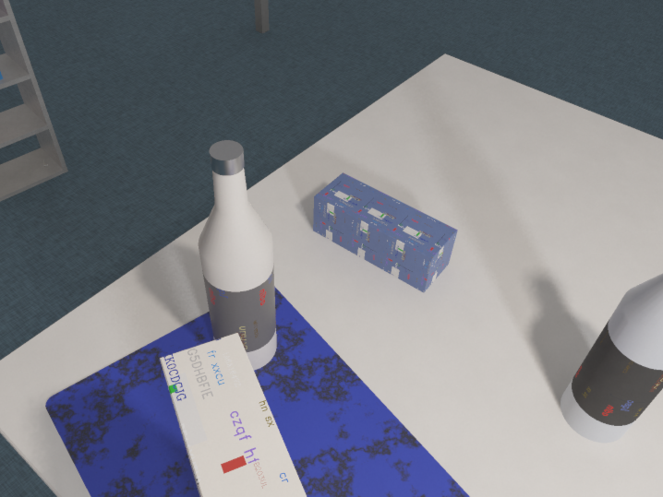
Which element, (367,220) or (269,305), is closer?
(269,305)

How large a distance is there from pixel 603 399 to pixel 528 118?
64.6 centimetres

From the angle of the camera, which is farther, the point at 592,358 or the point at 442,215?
the point at 442,215

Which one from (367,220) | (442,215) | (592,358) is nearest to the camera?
(592,358)

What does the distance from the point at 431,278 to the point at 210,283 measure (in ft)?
1.082

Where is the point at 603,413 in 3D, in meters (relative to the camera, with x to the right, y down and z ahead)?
(0.289, 0.176, 0.646)

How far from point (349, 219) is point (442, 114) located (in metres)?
0.408

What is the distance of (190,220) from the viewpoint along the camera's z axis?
6.620 ft

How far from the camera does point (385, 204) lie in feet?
2.768

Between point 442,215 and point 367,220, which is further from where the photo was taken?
point 442,215

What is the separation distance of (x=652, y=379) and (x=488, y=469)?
193mm

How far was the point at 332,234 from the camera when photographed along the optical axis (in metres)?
0.875

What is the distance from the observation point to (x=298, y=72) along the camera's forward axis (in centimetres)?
271.4

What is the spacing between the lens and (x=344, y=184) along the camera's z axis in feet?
2.851

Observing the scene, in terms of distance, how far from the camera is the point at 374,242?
82.7cm

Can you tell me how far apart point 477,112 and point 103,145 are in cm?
162.5

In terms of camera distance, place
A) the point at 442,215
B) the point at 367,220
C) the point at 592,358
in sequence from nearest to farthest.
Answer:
1. the point at 592,358
2. the point at 367,220
3. the point at 442,215

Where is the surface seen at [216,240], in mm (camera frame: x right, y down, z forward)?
(-112, -8, 583)

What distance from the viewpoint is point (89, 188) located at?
6.921 ft

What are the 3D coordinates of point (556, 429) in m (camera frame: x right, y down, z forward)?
(0.257, 0.207, 0.692)

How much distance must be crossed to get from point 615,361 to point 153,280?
22.51 inches

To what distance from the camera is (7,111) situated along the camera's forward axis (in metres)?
2.062

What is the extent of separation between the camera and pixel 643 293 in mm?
563
